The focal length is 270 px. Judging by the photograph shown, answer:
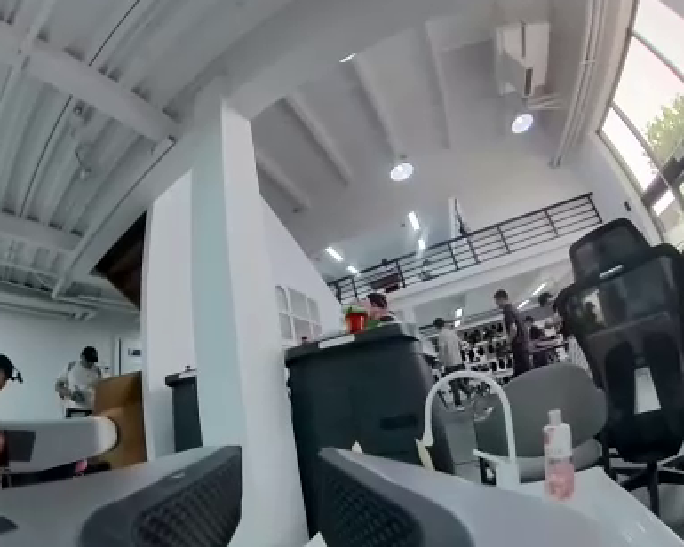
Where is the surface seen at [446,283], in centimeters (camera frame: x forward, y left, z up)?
(596.4, -232.5, -17.8)

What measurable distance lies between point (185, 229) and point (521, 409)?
2.228 metres

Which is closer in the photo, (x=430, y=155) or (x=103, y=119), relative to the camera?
(x=103, y=119)

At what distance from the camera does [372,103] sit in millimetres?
4935

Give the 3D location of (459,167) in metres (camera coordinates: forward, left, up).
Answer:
(6.074, -2.719, 2.439)

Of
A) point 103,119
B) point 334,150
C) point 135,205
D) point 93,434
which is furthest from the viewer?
point 334,150

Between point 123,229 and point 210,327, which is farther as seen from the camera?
point 123,229

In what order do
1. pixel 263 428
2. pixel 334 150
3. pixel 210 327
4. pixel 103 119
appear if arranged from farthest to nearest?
pixel 334 150, pixel 103 119, pixel 210 327, pixel 263 428

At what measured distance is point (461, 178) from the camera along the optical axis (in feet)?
19.966

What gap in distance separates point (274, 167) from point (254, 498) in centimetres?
630.0

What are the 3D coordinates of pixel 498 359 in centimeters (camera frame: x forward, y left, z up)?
(533.5, -339.3, -170.9)

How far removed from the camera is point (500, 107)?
5197 millimetres

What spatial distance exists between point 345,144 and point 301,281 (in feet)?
13.289

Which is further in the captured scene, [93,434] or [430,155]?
[430,155]

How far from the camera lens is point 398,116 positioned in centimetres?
533.5

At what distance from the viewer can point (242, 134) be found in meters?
1.300

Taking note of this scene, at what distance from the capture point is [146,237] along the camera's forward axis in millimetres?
1630

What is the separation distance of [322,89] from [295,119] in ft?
2.604

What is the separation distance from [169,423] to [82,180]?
201.5cm

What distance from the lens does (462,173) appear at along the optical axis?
6.067m

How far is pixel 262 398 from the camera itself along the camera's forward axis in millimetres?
749

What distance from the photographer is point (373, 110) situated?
5184 millimetres

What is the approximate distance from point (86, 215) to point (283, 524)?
2851 mm
